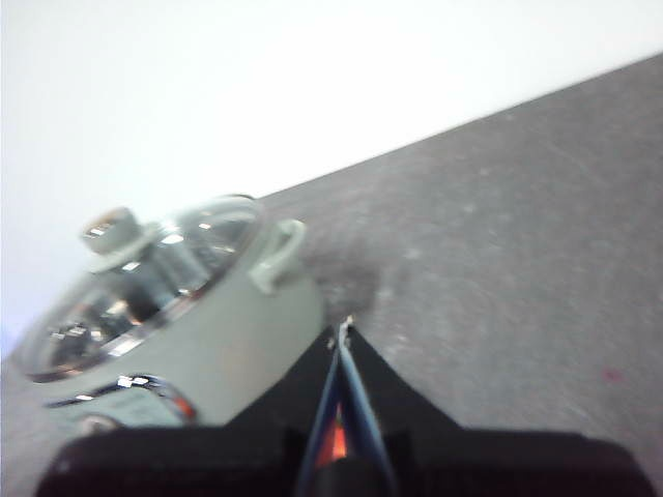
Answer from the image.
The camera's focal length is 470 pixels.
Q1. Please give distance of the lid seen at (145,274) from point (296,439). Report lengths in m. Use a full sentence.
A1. The distance separating the lid seen at (145,274) and point (296,439) is roughly 0.40 m.

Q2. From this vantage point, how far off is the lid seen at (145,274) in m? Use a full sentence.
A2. The z-distance from the camera to the lid seen at (145,274) is 0.43 m.

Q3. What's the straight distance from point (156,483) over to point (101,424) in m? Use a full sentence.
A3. distance from point (156,483) to point (101,424) is roughly 0.33 m

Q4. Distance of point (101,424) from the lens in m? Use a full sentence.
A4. The camera is separated from point (101,424) by 0.33 m.

